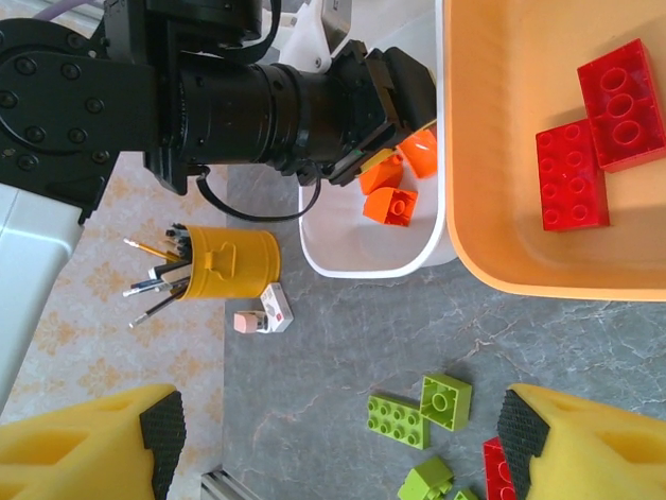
In the actual world, the small eraser at x=245, y=322 is how far from point x=582, y=152? No need to be exact.
Best guess: 0.41 metres.
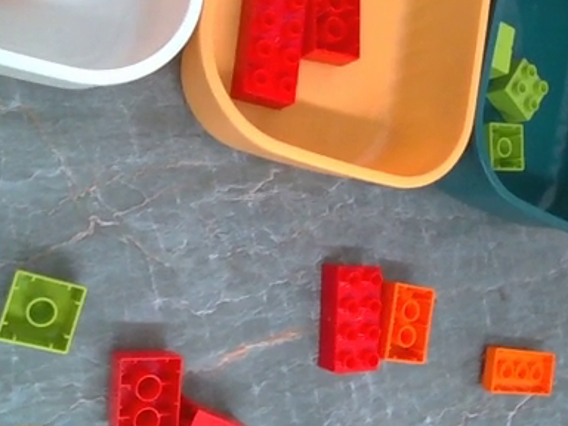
In the actual world, point x=320, y=43 is how far from point x=264, y=342? No need to be exact.
Best guess: 0.18 metres.
